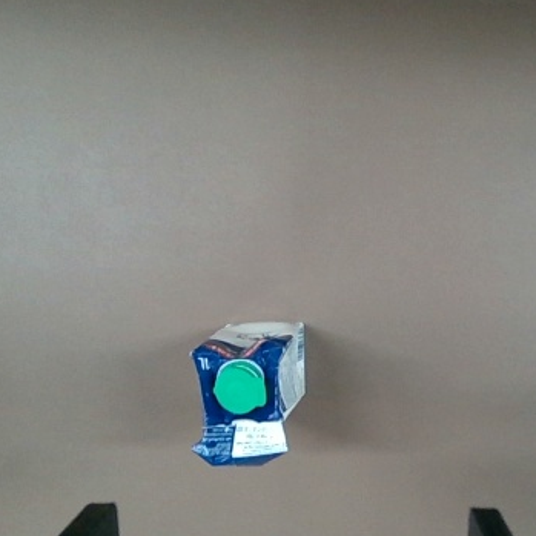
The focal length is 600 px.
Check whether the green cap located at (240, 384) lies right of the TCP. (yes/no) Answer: no
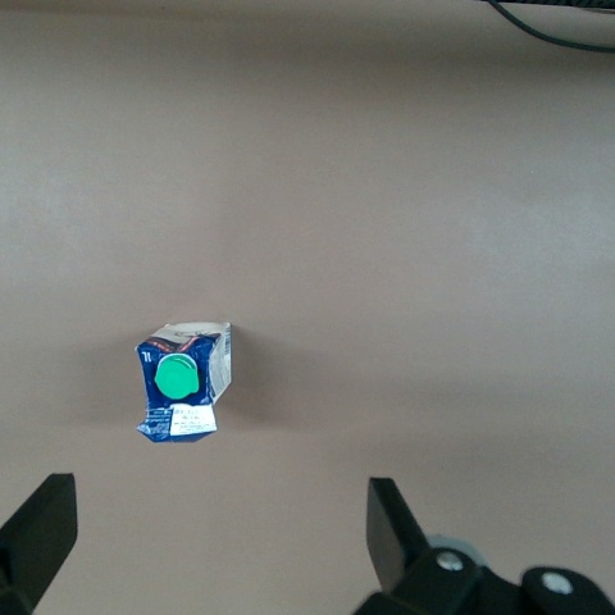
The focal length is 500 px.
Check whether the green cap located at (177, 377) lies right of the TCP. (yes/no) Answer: no
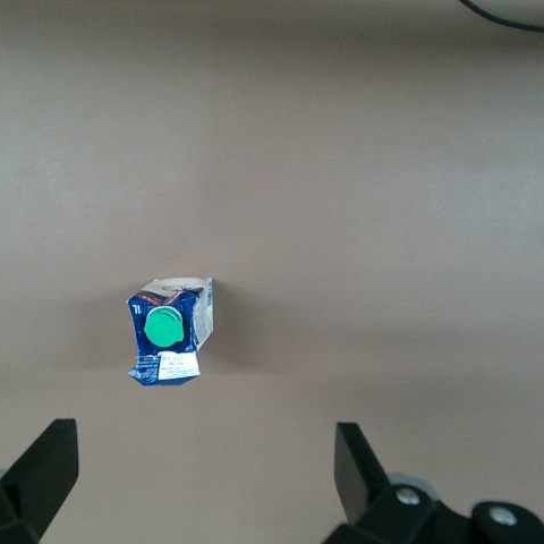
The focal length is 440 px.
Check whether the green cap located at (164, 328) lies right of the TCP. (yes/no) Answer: no
